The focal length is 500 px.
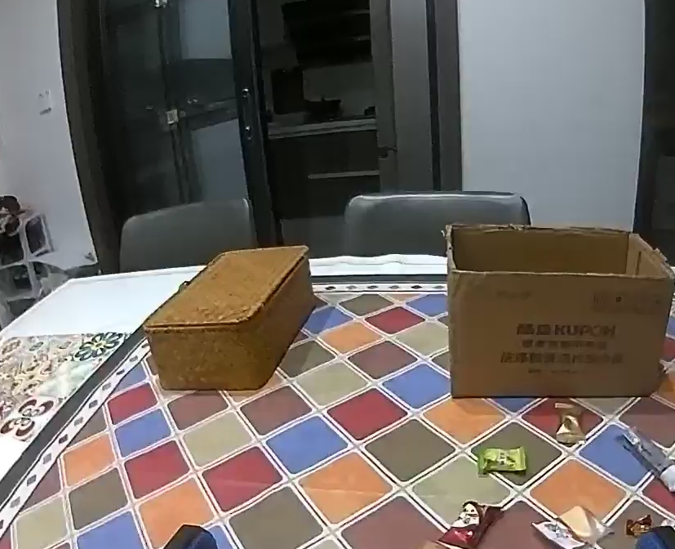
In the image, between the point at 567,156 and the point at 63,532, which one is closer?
the point at 63,532

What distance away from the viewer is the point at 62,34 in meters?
1.74

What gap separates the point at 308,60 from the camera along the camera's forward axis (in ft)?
12.17

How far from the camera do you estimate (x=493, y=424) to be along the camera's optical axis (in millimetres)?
473

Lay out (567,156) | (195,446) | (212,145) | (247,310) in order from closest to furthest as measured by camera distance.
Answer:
1. (195,446)
2. (247,310)
3. (567,156)
4. (212,145)

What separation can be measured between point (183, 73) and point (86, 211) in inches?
28.23

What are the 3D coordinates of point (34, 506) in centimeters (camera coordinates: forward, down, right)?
(44.6, 22.7, -35.3)

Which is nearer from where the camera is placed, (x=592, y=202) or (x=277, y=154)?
(x=592, y=202)

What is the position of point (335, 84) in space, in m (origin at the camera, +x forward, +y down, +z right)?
(3.773, -1.501, -0.060)

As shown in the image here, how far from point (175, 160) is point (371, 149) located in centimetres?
189.2

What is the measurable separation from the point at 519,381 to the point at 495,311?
0.295 feet

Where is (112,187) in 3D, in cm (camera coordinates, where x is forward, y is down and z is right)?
(210.0, -43.1, -101.8)

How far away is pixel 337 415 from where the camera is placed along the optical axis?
524mm

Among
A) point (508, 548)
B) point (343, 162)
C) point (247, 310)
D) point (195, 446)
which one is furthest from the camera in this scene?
point (343, 162)

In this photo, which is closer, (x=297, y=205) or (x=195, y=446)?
(x=195, y=446)

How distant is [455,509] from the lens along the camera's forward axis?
1.237 feet

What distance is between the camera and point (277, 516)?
400mm

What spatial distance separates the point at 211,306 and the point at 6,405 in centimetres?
41.2

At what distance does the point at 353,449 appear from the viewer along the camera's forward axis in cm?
46.9

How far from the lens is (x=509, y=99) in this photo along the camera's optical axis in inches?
57.93

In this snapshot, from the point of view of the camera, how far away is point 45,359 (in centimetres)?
78.9

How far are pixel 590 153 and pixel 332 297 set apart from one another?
112.5 cm

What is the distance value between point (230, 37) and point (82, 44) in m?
0.72
